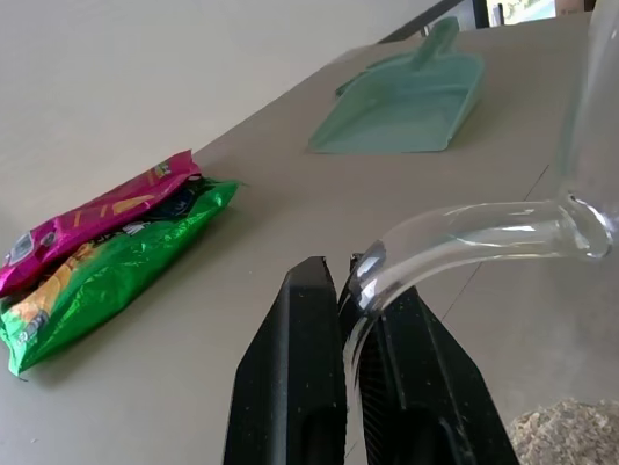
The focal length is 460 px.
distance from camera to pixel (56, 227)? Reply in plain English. Relative to the camera, pixel (56, 227) sits at a depth of 36.2 cm.
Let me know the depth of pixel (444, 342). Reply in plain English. From the viewpoint of this photo, pixel (444, 342) is 7.0 cm away.
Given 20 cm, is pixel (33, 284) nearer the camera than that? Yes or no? No.
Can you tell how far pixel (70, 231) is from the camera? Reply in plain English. Pixel (70, 231) has a depth from the camera of 34.8 cm.
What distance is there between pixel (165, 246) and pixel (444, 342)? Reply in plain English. Measured in 3D, the distance from pixel (165, 246) to pixel (444, 342) is 28.2 cm.
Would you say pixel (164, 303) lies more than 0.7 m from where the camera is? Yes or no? No.
